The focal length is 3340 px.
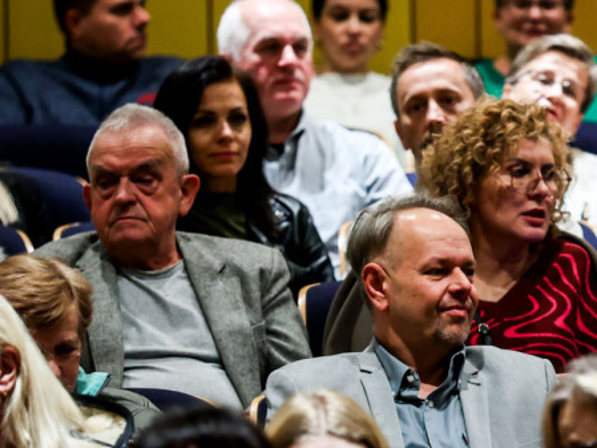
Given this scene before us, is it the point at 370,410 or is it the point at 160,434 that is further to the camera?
the point at 370,410

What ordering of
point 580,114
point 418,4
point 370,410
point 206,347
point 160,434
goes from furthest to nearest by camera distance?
point 418,4 → point 580,114 → point 206,347 → point 370,410 → point 160,434

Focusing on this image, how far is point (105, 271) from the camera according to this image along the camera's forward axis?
21.1 ft

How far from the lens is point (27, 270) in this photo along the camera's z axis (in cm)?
548

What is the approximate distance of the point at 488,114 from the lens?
21.7ft

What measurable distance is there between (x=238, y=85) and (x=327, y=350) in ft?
4.71

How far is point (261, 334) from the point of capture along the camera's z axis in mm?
6530

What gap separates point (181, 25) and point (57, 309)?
5333mm

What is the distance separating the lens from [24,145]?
8776 millimetres

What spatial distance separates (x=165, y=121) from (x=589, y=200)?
2.01 metres

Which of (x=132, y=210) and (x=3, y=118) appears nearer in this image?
(x=132, y=210)

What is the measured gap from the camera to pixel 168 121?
6.68 m

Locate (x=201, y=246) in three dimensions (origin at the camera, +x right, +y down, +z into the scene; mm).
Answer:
(-193, 45, 6659)

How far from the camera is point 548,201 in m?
6.47

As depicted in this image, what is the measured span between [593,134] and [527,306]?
2.98 metres

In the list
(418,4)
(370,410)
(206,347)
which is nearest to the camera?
(370,410)

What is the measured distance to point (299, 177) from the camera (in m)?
8.38

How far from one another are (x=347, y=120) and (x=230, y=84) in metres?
2.43

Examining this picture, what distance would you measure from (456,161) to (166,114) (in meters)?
1.03

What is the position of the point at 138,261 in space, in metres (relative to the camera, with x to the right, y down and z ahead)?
(-0.31, 0.07, 6.55)

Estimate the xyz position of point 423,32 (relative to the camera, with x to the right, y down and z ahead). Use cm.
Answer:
(40, -62, 1081)

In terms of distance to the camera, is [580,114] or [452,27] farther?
[452,27]

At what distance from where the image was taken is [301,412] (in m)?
4.16
